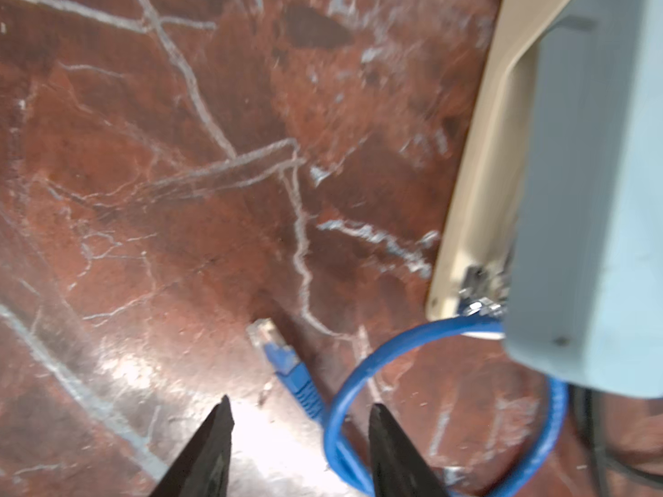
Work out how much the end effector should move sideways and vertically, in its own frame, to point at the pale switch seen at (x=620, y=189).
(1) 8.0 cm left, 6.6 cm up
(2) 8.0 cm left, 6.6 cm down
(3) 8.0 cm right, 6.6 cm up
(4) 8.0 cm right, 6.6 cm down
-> 3
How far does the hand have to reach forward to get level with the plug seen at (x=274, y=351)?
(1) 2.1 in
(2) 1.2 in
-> 2
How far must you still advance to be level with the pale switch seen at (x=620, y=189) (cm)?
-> 1.1 cm
